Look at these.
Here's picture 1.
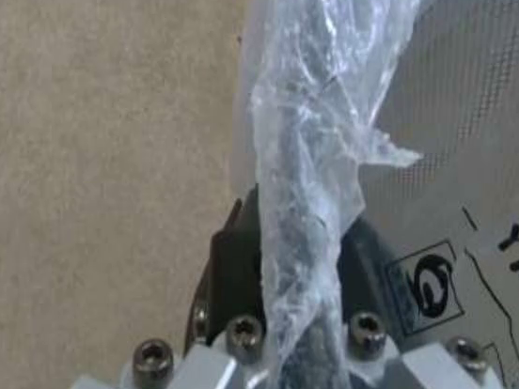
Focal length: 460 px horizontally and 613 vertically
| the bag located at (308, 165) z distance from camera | 10.2cm |
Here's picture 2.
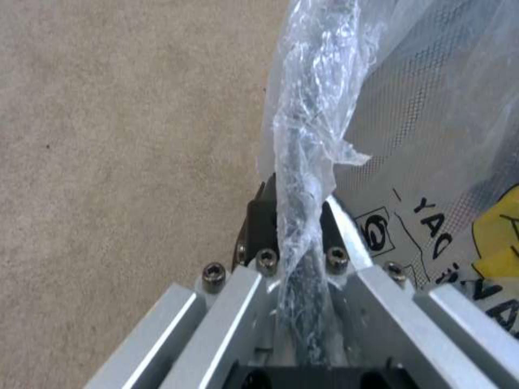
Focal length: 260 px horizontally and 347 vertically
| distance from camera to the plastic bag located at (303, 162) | 10.2cm |
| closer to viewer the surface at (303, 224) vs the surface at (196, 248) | the surface at (303, 224) |
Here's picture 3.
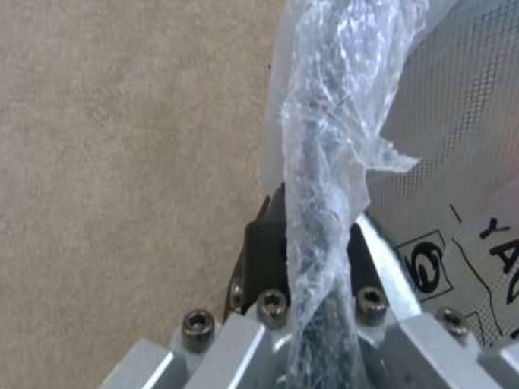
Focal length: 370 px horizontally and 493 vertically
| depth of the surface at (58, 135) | 38.1cm |
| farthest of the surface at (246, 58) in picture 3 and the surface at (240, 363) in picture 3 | the surface at (246, 58) in picture 3 |
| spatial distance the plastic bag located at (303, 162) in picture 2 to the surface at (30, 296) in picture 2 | 39.0cm |
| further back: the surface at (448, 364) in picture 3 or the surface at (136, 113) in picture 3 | the surface at (136, 113) in picture 3 |
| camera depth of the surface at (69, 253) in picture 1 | 39.7cm |
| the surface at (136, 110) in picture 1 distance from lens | 46.6cm |
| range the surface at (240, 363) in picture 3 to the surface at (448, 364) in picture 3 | 4.3cm |
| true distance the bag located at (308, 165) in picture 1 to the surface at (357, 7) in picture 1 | 3.0cm |
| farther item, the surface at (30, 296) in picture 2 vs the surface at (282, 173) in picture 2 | the surface at (30, 296) in picture 2 |
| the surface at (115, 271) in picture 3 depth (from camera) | 34.4cm |
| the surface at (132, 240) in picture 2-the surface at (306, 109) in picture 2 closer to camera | the surface at (306, 109) in picture 2 |
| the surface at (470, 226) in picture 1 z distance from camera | 24.4cm |
